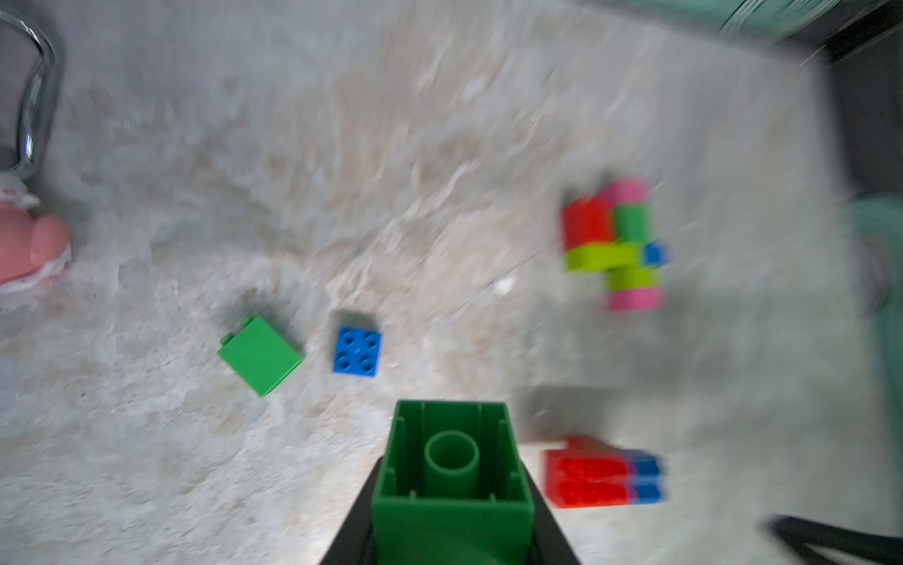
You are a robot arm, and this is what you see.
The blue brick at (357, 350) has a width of 3cm.
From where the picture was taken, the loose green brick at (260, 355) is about 21cm away.
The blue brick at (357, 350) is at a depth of 23cm.
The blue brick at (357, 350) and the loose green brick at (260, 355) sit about 6cm from each other.
